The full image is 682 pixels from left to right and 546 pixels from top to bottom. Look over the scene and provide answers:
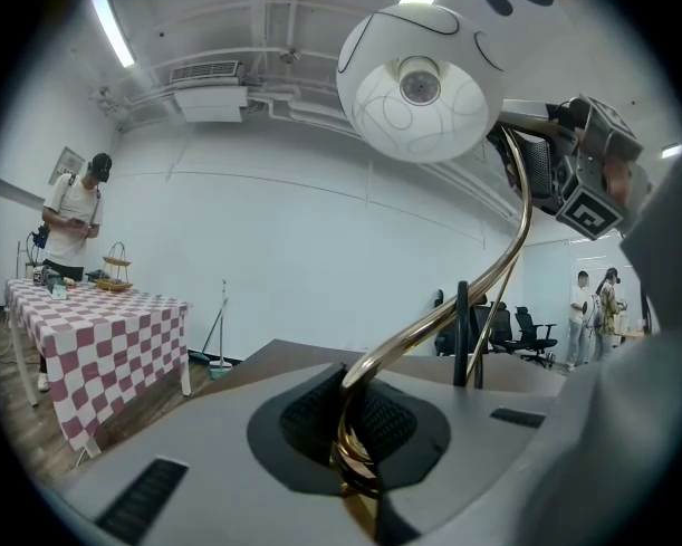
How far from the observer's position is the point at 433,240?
7.203 feet

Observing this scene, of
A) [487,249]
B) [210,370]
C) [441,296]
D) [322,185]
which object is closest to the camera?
[210,370]

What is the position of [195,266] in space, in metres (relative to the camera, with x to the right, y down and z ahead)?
(-1.572, -0.073, 1.509)

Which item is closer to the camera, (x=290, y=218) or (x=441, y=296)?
(x=290, y=218)

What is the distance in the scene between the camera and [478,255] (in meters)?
2.434

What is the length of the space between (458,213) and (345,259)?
6.958 ft

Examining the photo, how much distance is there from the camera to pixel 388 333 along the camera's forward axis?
1.981 metres

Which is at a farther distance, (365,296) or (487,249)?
(487,249)

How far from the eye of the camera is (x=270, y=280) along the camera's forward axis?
1699 mm

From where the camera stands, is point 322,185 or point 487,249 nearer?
point 322,185

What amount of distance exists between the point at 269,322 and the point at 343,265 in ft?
3.326

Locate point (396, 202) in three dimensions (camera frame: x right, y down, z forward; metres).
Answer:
(0.741, -0.943, 2.084)

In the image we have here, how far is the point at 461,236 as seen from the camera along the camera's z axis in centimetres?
234.9

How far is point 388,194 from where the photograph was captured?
2.061m

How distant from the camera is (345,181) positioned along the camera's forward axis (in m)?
1.932

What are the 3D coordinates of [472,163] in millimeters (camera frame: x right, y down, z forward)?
(2291, -1930, 2168)

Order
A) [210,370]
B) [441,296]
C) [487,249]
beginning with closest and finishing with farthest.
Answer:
[210,370], [441,296], [487,249]

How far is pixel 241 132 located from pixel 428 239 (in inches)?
115.38

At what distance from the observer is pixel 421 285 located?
2110 mm

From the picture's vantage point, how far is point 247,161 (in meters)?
1.666

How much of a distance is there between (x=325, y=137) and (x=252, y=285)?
2.079 m

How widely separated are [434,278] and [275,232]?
6.995 feet

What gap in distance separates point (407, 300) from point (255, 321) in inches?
71.79
